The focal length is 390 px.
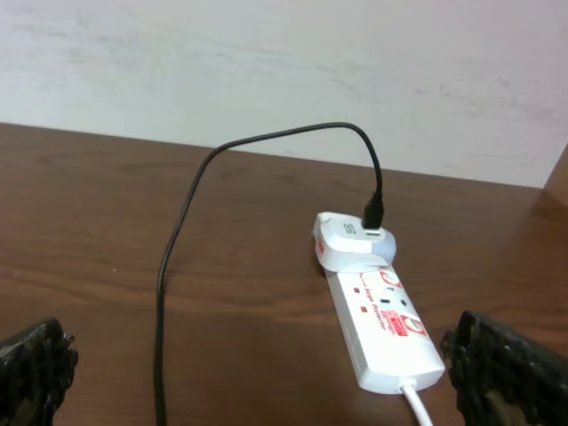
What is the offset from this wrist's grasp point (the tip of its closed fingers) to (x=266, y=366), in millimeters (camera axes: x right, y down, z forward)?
(-5, 77, 184)

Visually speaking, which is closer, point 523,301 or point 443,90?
point 523,301

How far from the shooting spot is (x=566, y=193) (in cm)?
65.7

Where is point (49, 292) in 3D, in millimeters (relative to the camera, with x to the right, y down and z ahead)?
(-192, 66, 298)

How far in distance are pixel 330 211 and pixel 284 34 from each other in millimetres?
258

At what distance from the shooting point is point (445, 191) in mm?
600

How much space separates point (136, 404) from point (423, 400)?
0.644 feet

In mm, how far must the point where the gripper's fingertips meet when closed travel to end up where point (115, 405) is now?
191

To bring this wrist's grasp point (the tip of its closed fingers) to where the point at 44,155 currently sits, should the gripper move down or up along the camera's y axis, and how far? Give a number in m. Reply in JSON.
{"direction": "up", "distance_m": 0.112}

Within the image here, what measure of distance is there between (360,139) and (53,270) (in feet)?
1.579

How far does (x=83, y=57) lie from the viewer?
51.9cm

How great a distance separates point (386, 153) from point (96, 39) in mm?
473

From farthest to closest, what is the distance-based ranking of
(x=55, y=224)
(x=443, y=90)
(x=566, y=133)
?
(x=566, y=133), (x=443, y=90), (x=55, y=224)

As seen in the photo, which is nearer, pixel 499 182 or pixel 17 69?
pixel 17 69

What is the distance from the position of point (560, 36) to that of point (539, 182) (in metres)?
0.247

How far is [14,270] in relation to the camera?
31.1 centimetres

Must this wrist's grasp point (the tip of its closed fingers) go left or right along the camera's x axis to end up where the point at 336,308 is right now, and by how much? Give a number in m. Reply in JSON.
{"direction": "right", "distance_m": 0.053}

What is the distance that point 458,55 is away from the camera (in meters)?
0.576

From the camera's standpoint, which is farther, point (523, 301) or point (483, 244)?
point (483, 244)

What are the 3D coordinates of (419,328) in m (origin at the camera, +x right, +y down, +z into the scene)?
(0.103, 0.089, 0.305)

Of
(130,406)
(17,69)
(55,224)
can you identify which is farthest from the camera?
(17,69)

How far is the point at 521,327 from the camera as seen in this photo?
1.196 feet

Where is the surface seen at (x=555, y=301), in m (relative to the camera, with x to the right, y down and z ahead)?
(0.272, 0.089, 0.408)

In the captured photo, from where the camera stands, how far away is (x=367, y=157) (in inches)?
25.66

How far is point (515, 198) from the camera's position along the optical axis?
0.621m

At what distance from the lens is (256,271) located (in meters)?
0.367

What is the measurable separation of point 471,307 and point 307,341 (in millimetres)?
174
